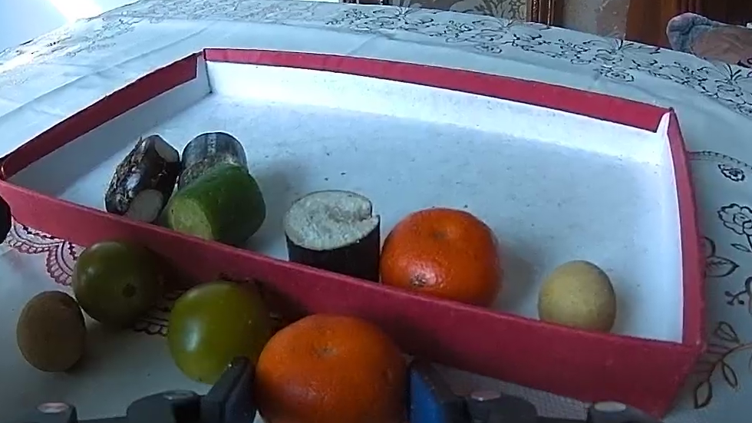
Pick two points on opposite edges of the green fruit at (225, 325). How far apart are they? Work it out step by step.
True size ≈ 3.5 cm
Edge pixels: (169, 350), (269, 307)
Apparent size = √((269 − 169)² + (350 − 307)²) = 109 px
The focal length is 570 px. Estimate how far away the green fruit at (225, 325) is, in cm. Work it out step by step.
Distance = focal length × true size ÷ apparent size = 570 × 3.5 ÷ 109 = 18.3 cm
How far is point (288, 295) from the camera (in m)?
0.19
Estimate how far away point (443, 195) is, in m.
0.27
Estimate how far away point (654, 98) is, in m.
0.38
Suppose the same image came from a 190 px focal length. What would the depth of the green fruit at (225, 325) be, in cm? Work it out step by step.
Distance = focal length × true size ÷ apparent size = 190 × 3.5 ÷ 109 = 6.1 cm
